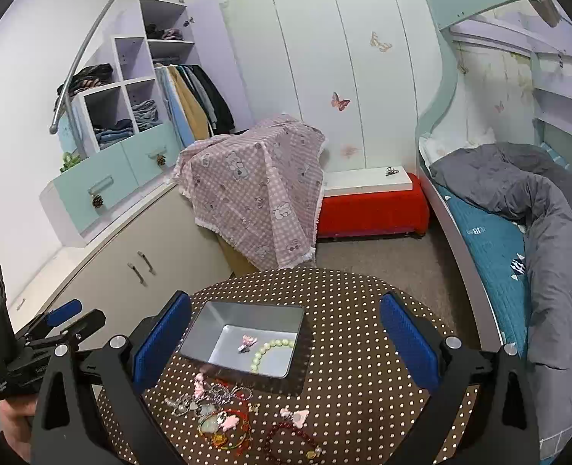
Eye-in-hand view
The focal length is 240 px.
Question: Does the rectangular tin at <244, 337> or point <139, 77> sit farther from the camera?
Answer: Point <139, 77> is further away.

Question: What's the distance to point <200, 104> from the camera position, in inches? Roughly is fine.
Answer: 46 in.

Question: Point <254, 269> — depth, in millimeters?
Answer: Close to 1316 mm.

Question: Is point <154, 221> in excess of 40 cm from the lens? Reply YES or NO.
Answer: YES.

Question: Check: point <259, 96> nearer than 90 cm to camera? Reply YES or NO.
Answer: NO.

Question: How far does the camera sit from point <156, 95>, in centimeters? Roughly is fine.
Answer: 98 cm or so.

